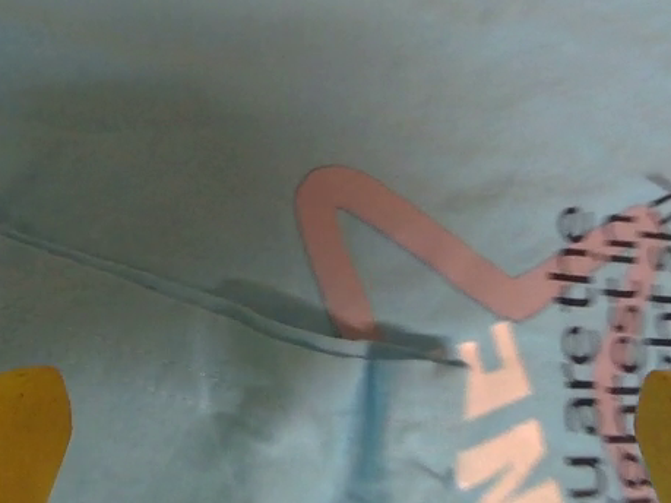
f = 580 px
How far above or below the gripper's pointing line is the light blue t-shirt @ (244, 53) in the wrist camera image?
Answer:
31 millimeters up in the tool frame.
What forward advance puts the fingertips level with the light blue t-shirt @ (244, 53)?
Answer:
Looks like 103 millimeters.
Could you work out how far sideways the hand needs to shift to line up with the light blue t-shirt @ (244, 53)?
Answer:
It comes to 32 millimeters left.
